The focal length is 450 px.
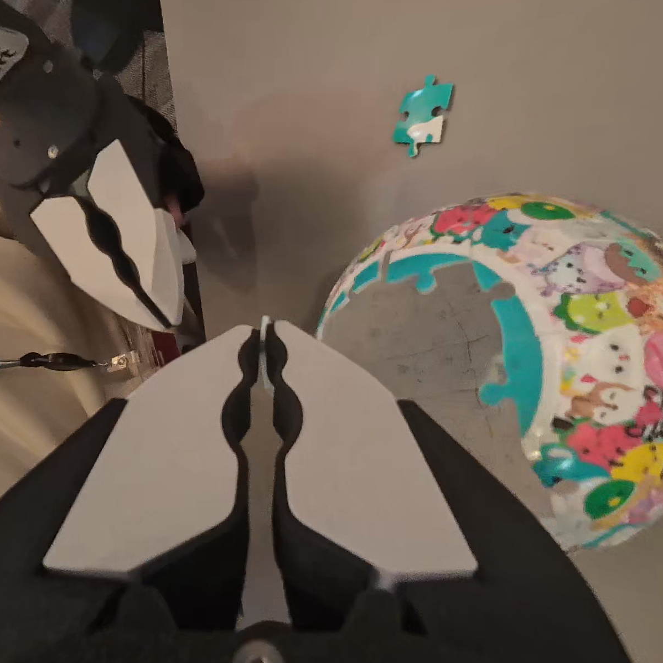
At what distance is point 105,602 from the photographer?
53mm

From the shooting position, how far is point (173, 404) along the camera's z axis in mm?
88

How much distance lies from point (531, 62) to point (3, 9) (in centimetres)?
24.5

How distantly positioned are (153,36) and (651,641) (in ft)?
5.809

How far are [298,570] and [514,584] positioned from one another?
3.1 cm

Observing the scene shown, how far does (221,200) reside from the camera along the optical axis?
0.351 meters

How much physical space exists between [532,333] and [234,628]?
0.373 metres

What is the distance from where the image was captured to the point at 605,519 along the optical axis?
124 mm

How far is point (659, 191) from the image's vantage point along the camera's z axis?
0.696 feet

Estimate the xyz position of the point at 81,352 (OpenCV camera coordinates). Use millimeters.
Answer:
(-240, 21, 389)

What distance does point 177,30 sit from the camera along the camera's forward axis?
369 mm

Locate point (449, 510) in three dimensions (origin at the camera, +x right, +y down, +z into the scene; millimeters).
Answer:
(18, 29, 74)

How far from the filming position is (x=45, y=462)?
71 mm

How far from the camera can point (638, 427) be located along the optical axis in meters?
0.117

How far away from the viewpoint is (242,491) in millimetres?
72

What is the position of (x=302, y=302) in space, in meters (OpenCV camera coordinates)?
(-0.024, -0.019, 0.312)
